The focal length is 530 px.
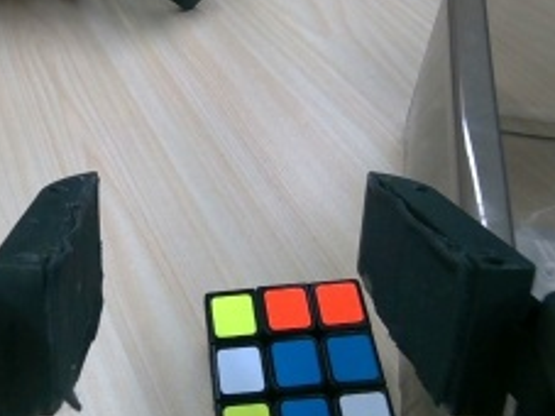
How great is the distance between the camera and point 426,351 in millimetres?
85

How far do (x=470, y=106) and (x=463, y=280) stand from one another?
0.084m

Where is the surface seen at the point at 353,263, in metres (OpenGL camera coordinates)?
(0.035, -0.026, -0.266)

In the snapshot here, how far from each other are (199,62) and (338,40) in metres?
0.091

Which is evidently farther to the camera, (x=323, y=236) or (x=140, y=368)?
(x=323, y=236)

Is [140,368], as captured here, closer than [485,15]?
No

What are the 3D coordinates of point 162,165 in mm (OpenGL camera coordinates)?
(-63, 24, -287)

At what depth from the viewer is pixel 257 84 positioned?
1.057 ft

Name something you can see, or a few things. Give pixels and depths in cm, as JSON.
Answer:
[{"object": "cube", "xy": [297, 370], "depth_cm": 18.1}]

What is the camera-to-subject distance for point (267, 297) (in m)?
0.192

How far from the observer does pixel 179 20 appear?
1.141ft

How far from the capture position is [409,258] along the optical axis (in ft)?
0.289

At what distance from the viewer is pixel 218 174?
0.286m

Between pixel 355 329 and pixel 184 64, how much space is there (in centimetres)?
20.7

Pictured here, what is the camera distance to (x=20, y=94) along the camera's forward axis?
0.305 m

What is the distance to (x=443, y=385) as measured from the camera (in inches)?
3.18

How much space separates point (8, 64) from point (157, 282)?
185 mm

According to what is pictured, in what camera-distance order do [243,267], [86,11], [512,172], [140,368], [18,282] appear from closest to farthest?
[18,282]
[140,368]
[243,267]
[512,172]
[86,11]
